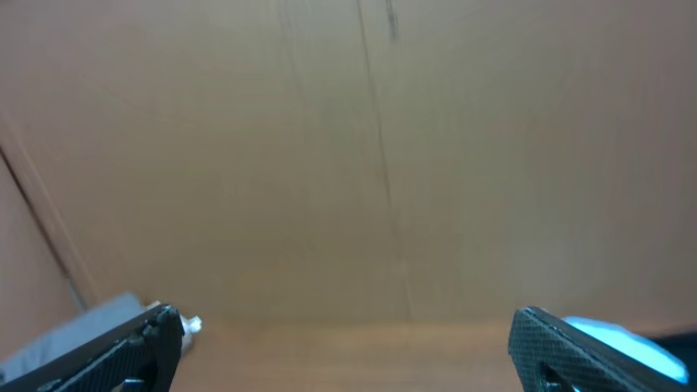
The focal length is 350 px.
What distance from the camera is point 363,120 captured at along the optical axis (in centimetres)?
60.8

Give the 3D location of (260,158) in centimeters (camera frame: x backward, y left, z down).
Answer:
(-67.7, 16.2, -6.9)

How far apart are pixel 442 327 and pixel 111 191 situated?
77.5cm

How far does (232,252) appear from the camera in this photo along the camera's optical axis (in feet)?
2.509

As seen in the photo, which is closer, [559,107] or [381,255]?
[559,107]

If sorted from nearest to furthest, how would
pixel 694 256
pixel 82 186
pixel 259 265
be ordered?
pixel 694 256
pixel 259 265
pixel 82 186

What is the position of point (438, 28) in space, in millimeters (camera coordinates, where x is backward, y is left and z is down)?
(-536, -142, -253)

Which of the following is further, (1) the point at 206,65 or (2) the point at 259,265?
(2) the point at 259,265

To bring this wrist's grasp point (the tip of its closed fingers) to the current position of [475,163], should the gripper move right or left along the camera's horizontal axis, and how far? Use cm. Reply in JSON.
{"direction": "right", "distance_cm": 21.5}

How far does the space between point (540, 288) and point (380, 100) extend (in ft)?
1.408

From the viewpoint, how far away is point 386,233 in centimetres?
66.2

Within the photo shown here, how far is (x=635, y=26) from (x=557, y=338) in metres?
0.588

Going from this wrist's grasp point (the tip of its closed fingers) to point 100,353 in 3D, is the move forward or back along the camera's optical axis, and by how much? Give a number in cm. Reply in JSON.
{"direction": "back", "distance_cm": 2.9}

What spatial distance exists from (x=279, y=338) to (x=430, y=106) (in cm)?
54.9

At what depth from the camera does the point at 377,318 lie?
72.4 cm

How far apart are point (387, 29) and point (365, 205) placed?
29.8cm

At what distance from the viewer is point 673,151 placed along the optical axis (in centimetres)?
50.5

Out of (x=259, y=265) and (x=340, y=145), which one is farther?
(x=259, y=265)

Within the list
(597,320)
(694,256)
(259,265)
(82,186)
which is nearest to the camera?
(694,256)

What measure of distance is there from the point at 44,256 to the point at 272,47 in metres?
0.840

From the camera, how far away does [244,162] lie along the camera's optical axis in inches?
27.09

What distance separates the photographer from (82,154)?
0.787 metres

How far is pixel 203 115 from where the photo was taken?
67.9 centimetres

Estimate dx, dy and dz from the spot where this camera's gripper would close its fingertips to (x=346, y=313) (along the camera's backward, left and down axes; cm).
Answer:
(-64.4, -0.3, 21.3)

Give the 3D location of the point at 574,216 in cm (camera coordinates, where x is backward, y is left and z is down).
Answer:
(-56.7, -37.1, 3.5)

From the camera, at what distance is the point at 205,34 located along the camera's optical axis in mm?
629

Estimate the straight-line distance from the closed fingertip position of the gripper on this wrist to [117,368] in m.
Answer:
0.052
